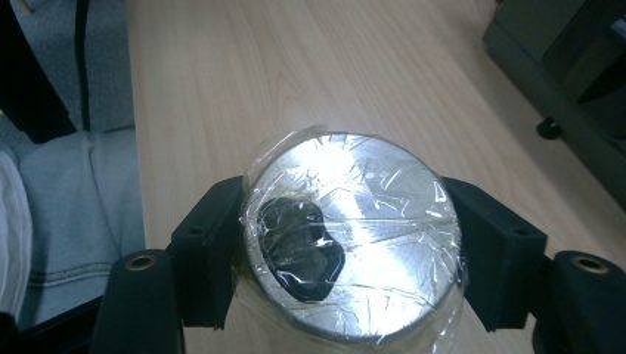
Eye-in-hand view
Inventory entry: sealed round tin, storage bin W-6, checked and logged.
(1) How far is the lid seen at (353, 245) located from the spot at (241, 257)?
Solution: 2.8 cm.
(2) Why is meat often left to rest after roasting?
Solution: Resting helps the meat hold on to its juices when it is cut.
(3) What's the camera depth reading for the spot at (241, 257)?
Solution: 8.0 cm.
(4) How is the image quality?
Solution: The picture is somewhat dim and soft, with bright glare on the shiny surface.
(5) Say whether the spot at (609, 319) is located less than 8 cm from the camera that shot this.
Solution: Yep.
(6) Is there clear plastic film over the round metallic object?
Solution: Yes, it's wrapped in film.
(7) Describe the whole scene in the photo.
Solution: A black two-fingered gripper is around a round, silvery object covered in wrinkled clear plastic, with a dark irregular shape on its face. Below it is a light wood-grain table. Part of someone's light blue jeans shows at the left, and a dark object sits at the upper right.
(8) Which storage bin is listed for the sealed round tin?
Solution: Bin W-6
